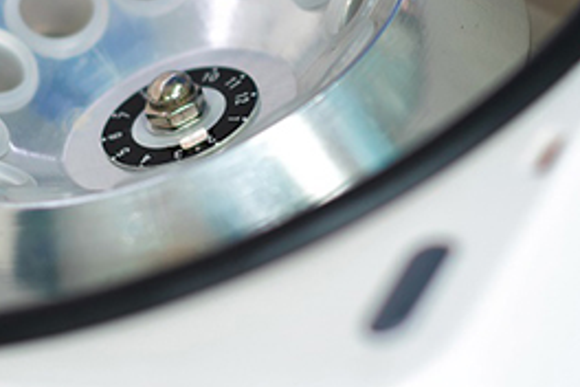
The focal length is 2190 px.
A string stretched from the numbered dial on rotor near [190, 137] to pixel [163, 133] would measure 1 cm.
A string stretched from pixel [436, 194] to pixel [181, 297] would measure 5 cm.
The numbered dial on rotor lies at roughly 55 cm from the camera.
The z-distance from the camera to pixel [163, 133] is 55 cm.
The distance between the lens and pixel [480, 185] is 44 cm.
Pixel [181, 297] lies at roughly 43 cm from the camera.
